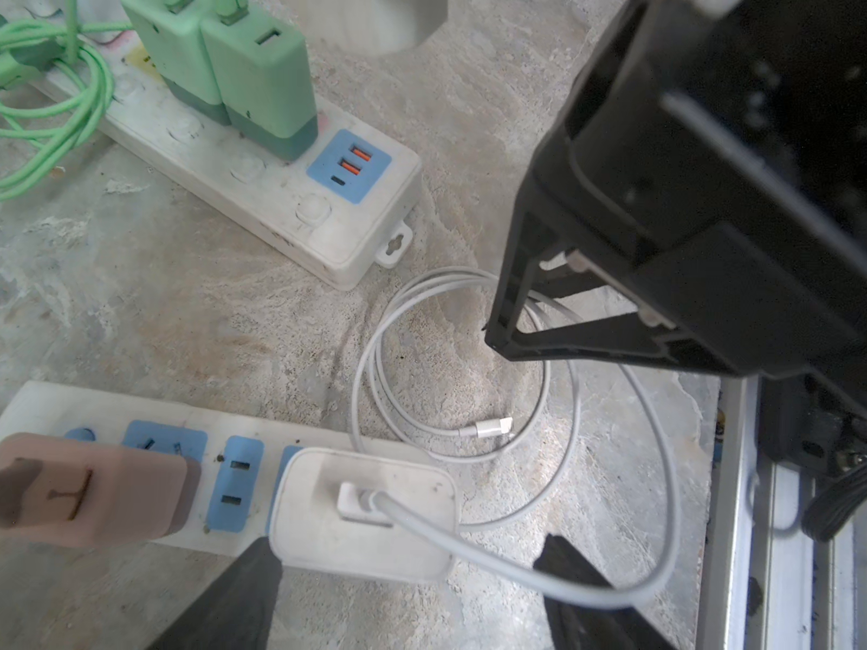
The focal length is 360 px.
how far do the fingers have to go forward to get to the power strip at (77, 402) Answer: 8.1 centimetres
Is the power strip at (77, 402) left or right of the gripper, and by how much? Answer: left: 16.0 centimetres
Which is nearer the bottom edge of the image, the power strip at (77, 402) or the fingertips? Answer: the fingertips
